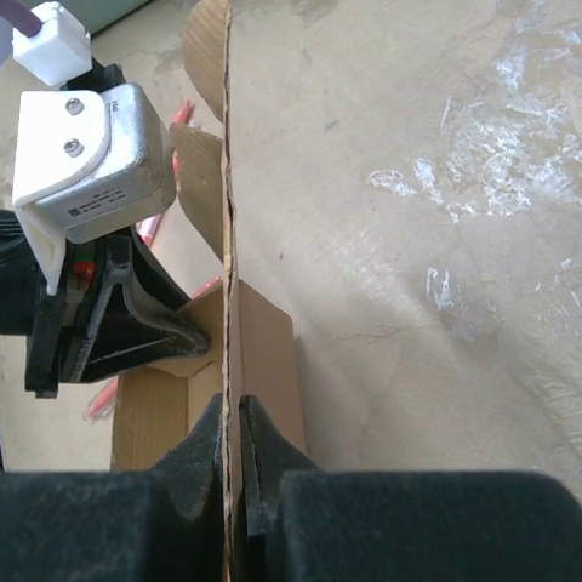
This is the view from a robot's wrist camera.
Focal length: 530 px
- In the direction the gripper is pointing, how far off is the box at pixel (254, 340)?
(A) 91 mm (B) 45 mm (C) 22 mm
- A
